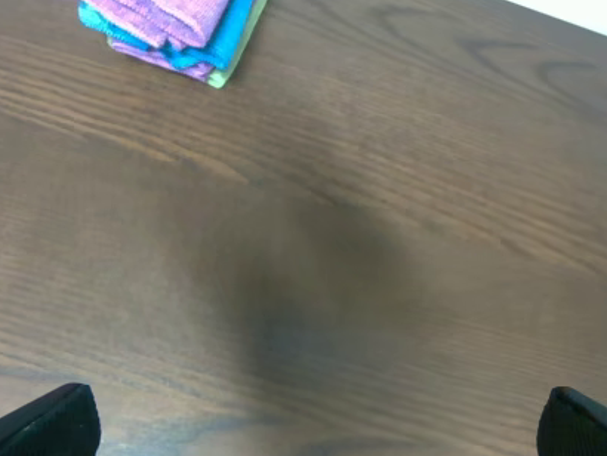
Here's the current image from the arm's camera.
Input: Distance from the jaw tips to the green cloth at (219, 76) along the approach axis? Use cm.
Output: around 38.5 cm
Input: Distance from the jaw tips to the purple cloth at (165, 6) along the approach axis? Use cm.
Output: around 30.5 cm
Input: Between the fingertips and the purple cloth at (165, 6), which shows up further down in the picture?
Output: the fingertips
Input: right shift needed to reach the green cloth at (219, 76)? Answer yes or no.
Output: no
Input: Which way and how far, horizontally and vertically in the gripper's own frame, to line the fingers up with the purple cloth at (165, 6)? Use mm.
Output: left by 107 mm / up by 71 mm
